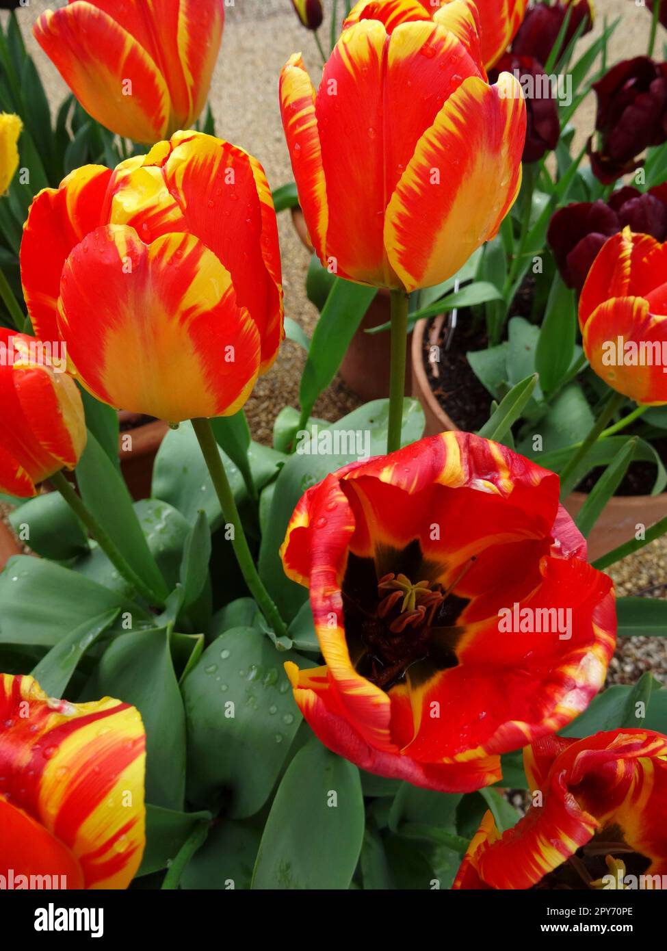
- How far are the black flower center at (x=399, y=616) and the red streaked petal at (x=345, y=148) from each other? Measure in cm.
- ~12.8 cm
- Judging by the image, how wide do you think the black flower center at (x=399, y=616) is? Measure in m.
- ~0.035 m
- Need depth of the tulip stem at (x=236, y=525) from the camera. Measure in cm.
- ~34.5 cm
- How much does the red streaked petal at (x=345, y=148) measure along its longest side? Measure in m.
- ~0.062 m
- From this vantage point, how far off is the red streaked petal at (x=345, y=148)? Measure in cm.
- ~28.8 cm
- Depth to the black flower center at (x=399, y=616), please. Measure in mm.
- ~331 mm
